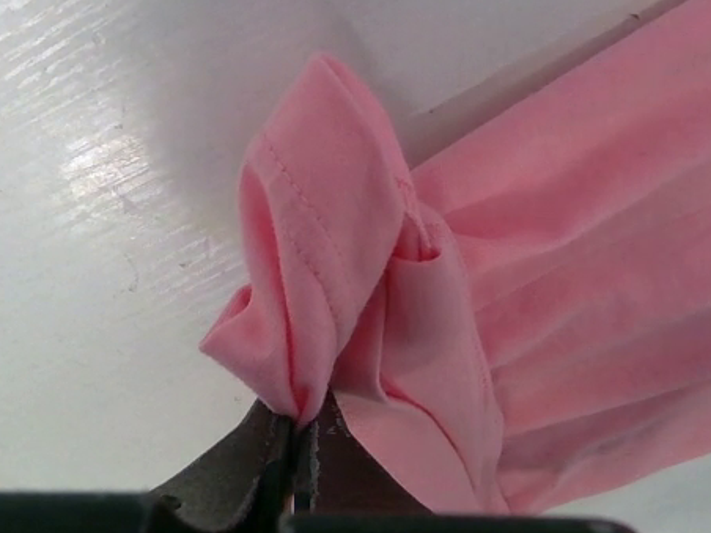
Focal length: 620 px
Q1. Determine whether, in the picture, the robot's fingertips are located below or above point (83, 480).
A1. Above

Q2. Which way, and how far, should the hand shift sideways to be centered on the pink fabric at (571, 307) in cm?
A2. 7.4 centimetres right

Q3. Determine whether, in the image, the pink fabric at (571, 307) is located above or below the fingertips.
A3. Above

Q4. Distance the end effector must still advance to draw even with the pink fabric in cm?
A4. Approximately 3.2 centimetres

